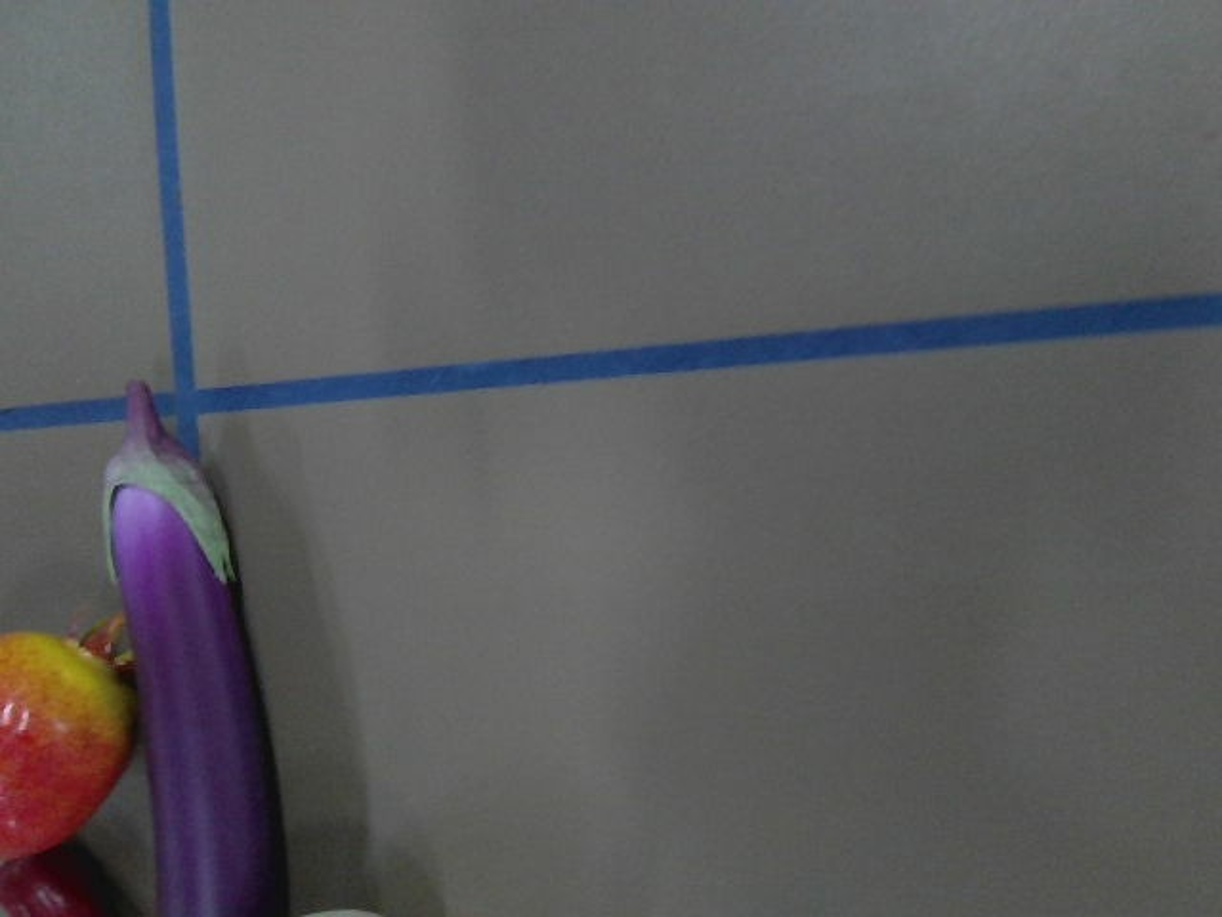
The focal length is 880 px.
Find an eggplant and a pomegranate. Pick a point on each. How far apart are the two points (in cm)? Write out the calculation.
Eggplant: pixel (193, 707), depth ≈ 31.6 cm
Pomegranate: pixel (54, 744), depth ≈ 30.0 cm
Gap in the image plane ≈ 4.1 cm
Depth gap = 31.6 − 30.0 = 1.6 cm
Straight-line distance = √(gap in the image plane² + depth gap²) = √(4.1² + 1.6²) = 4.4 cm
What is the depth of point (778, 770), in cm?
29.0
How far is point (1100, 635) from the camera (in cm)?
26.4
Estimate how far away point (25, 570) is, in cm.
37.5
